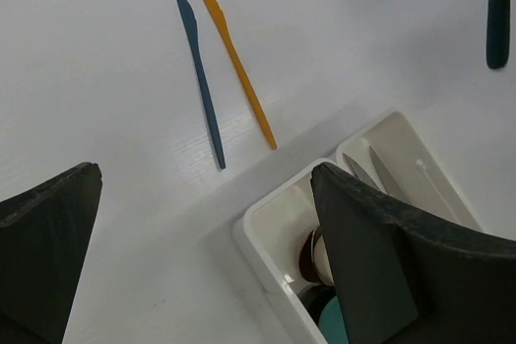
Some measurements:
**Question:** If the slim blue knife @ <186, 12> stays put and the dark teal handle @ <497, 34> is nudged so they touch, which way is the dark teal handle nudged, right or left, as the camera sees it?
**Answer:** left

**Question:** Project the centers of the dark teal handle and the slim blue knife @ <186, 12> onto the image's horizontal axis. Which end of the resulting interval, left or right, comes from the slim blue knife @ <186, 12>?
**Answer:** left

